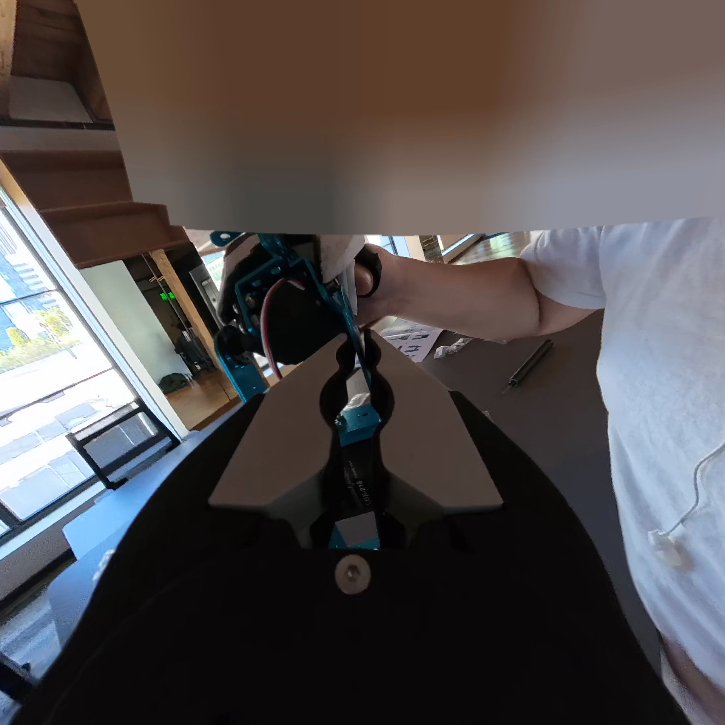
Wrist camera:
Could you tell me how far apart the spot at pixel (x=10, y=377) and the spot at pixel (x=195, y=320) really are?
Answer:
142.7cm
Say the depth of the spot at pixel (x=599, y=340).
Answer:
56.0cm
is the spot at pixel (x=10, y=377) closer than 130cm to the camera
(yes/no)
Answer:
No
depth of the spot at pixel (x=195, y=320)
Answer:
305.4cm
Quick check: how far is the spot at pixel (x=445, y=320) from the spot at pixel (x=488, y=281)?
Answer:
6.0cm
